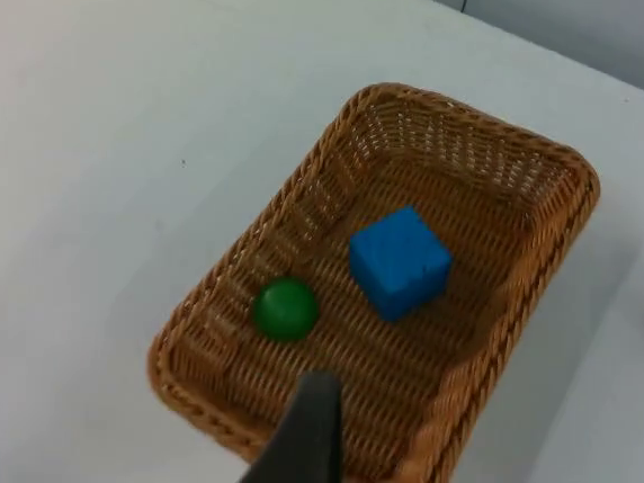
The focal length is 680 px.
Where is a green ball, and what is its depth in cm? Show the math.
Position in the image: (284, 310)
Opposite edges: (258, 292), (312, 328)
Apparent size = √((312 - 258)² + (328 - 292)²) = 65 px
True size ≈ 4.3 cm
Depth = focal length × true size / apparent size = 680 × 4.3 / 65 = 45.0 cm
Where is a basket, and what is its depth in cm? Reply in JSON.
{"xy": [480, 128], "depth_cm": 50.9}
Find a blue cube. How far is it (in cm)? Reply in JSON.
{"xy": [399, 261], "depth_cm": 44.5}
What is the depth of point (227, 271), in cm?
45.1
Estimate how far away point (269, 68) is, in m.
0.62
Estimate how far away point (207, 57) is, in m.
0.62
